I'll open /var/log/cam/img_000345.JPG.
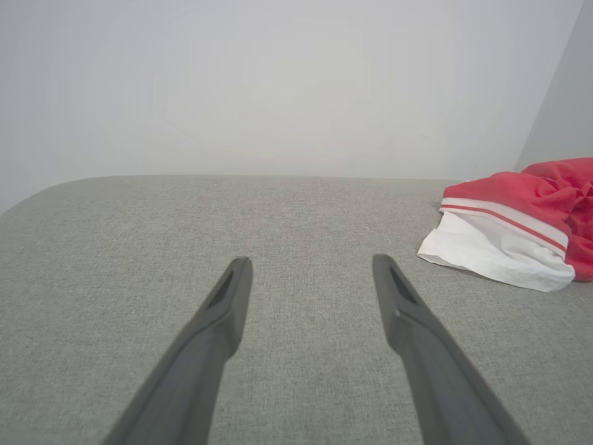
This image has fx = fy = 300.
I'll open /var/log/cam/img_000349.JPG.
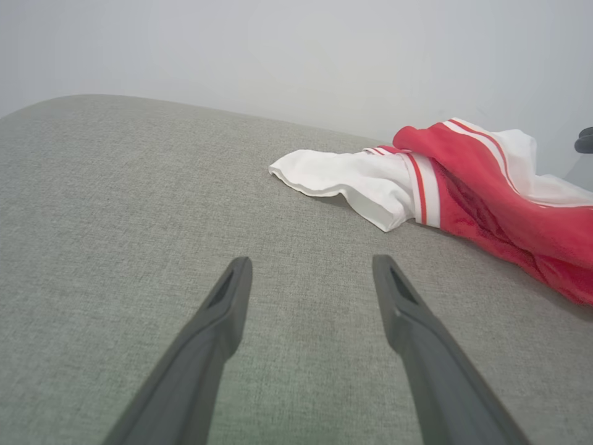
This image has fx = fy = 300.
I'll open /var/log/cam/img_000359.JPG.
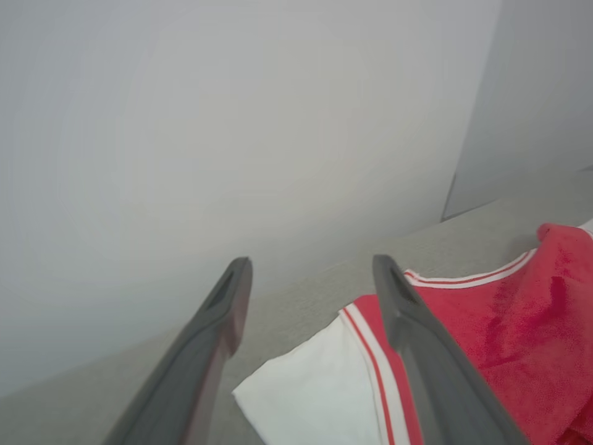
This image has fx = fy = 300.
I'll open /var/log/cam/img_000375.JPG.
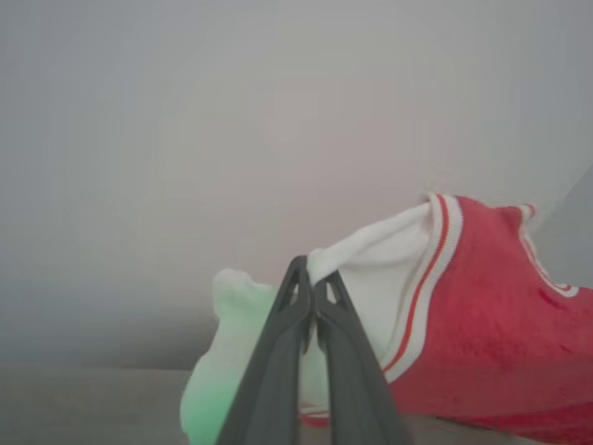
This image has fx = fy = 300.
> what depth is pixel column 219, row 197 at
approximately 13.1 in
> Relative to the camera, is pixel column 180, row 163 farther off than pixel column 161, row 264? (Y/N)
N
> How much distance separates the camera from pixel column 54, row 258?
approximately 13.4 in
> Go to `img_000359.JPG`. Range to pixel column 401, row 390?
approximately 9.4 in
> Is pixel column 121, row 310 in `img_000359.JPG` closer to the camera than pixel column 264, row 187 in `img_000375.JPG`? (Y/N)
N
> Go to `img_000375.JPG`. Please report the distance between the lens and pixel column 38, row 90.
approximately 10.0 in
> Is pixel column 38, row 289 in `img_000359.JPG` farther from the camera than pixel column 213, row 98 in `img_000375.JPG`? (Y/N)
Y
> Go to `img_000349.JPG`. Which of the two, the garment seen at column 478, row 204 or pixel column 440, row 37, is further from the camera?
pixel column 440, row 37
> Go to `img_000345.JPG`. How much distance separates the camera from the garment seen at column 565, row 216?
approximately 9.9 in
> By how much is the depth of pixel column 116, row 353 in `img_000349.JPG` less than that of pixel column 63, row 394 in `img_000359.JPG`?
5.1 in
